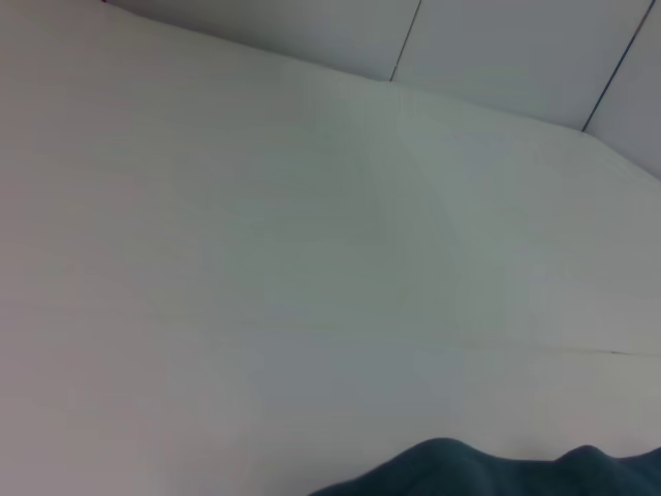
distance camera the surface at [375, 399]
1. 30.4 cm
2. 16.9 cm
1.
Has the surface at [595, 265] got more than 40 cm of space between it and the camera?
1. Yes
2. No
1.
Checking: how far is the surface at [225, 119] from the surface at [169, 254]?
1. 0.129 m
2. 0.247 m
2.
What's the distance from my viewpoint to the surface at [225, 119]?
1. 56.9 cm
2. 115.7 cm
1.
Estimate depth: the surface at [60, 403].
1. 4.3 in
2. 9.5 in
2.
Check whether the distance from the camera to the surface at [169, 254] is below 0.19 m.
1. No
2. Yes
1.
